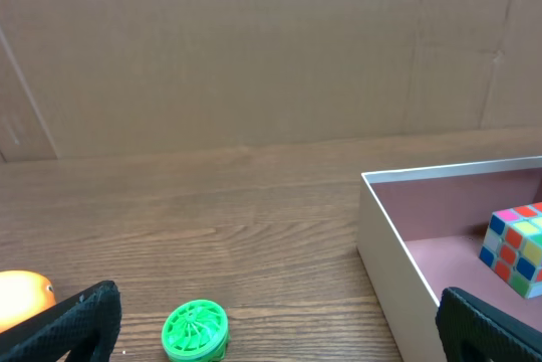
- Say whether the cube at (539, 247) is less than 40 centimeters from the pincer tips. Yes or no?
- yes
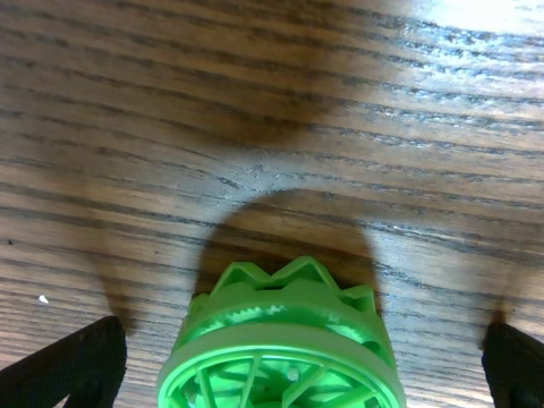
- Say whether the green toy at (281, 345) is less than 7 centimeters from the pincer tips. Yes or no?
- yes
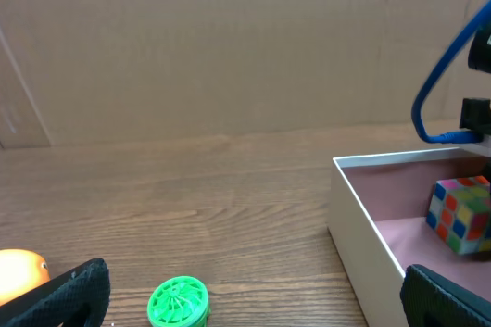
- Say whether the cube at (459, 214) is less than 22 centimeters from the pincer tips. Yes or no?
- no
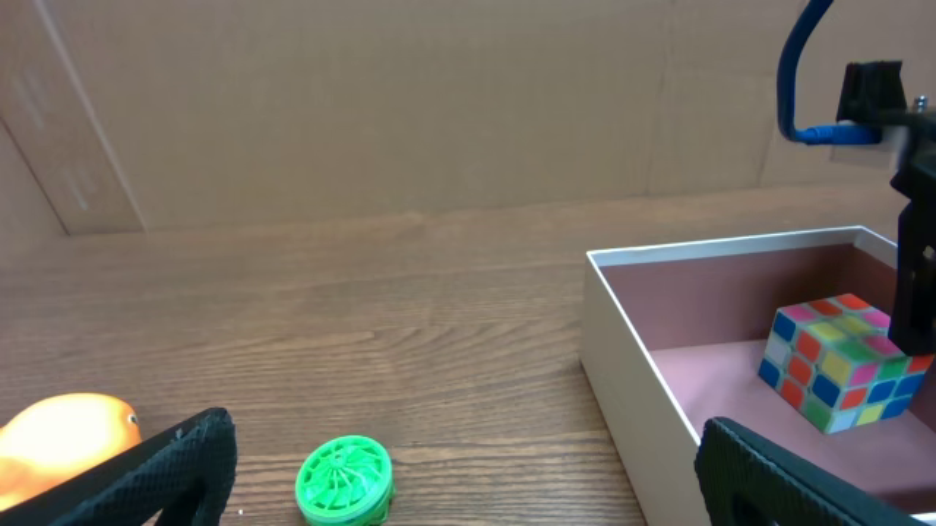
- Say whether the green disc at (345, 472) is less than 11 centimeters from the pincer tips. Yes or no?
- no
